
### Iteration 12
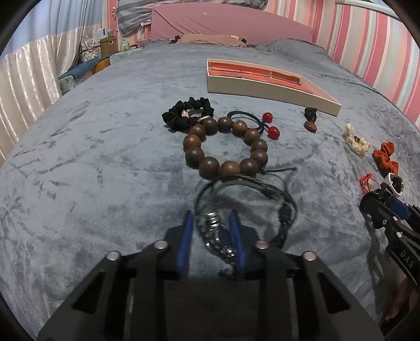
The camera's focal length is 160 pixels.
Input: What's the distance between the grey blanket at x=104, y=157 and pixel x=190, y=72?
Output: approximately 35.6cm
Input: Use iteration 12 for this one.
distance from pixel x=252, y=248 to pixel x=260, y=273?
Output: approximately 1.6cm

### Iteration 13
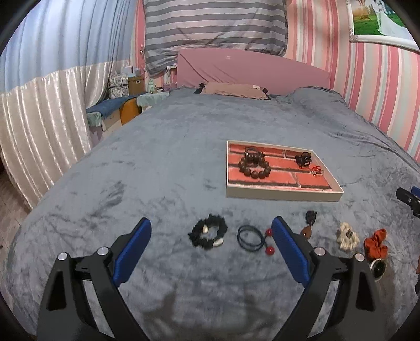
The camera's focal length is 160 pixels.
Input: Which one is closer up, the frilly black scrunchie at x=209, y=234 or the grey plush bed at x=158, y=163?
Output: the frilly black scrunchie
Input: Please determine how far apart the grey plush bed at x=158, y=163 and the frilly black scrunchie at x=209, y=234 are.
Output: approximately 27.9cm

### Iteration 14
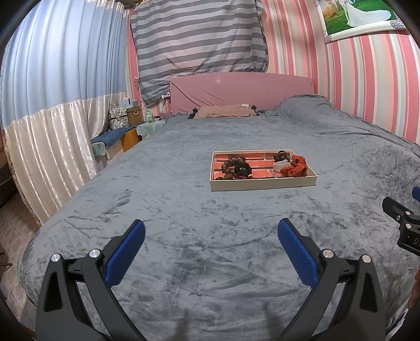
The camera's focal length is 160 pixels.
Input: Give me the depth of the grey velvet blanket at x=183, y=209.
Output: approximately 39.7cm
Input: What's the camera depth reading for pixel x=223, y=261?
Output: approximately 25.7cm
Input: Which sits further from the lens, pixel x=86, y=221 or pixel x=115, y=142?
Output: pixel x=115, y=142
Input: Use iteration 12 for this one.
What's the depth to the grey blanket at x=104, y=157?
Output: approximately 16.0cm
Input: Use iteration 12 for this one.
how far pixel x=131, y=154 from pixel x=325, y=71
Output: approximately 114.4cm
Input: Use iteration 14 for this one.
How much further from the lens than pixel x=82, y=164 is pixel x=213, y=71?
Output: approximately 60.7cm
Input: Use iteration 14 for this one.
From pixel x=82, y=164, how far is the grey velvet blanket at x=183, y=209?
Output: approximately 150.0cm
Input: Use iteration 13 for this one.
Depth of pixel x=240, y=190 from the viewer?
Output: approximately 35.2cm
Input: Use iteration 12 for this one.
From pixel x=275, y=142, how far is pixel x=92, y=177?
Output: approximately 22.2cm
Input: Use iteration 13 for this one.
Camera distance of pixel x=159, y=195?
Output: approximately 36.0cm
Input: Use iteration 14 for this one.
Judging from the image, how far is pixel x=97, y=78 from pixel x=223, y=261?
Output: approximately 229.7cm
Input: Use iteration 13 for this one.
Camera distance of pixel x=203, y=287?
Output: approximately 20.2cm
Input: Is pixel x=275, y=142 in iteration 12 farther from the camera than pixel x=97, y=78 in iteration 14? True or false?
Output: false
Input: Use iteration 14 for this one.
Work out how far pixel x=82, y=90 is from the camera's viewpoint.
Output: approximately 122.8cm
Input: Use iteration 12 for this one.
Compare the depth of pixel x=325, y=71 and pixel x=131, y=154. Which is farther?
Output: pixel x=325, y=71
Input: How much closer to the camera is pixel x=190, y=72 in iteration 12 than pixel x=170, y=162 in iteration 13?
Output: 8.5cm
